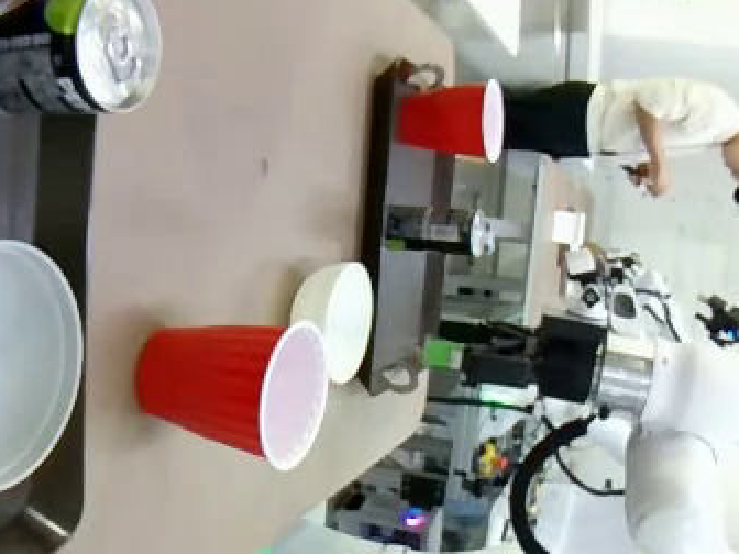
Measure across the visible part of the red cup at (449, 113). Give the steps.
True size ≈ 8.6 cm
Endpoints: (449, 86), (449, 157)
Size in pixels = 157 - 86 = 71 px
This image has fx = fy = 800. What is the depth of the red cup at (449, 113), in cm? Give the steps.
Depth = focal length · true size / size in pixels = 800 · 8.6 / 71 = 96.9 cm
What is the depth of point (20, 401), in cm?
38.0
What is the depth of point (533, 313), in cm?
237.1
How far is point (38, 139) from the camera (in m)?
0.395
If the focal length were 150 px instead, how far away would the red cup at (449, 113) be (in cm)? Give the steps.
Depth = focal length · true size / size in pixels = 150 · 8.6 / 71 = 18.2 cm
